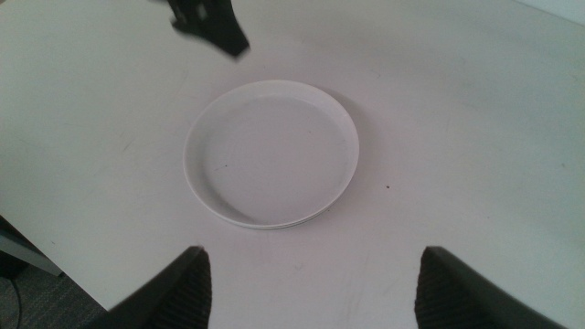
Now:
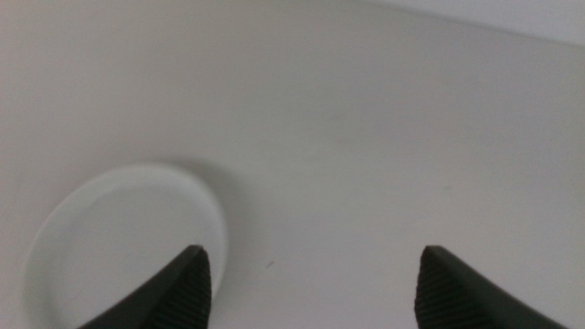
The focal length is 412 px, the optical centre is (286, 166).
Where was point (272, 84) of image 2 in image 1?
[417, 44]
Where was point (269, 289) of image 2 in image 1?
[382, 205]
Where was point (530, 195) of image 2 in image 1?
out of view
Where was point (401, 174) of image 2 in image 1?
[526, 144]
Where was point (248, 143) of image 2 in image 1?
[385, 86]
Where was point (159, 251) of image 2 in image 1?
[293, 151]
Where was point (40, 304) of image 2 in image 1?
[190, 163]
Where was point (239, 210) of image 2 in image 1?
[367, 138]
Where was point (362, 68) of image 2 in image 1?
[505, 49]
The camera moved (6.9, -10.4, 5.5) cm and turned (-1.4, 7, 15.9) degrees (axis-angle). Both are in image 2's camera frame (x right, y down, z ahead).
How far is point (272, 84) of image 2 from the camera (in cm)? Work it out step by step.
Match in image 1: (417, 44)
Lens distortion: small
Without the rotation = (417, 44) rotated by (1.4, -7, -15.9) degrees = (326, 12)
Disparity in y = 12 - 84 = -72 px
Pixels from centre = 12 - 166 = -154 px
Depth = (focal length × move down - pixels from centre × move ahead) / disparity = (412 × (-10.4) - (-154) × 5.5) / (-72) = (-4284.8 - (-847)) / (-72) = -3437.8 / (-72) = 47.7 cm
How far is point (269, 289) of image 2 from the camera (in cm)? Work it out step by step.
Match in image 1: (382, 205)
Lens distortion: small
Without the rotation = (382, 205) rotated by (1.4, -7, -15.9) degrees = (336, 174)
Disparity in y = 174 - 289 = -115 px
Pixels from centre = 174 - 166 = 8 px
Depth = (focal length × move down - pixels from centre × move ahead) / disparity = (412 × (-10.4) - 8 × 5.5) / (-115) = (-4284.8 - 44) / (-115) = -4328.8 / (-115) = 37.6 cm
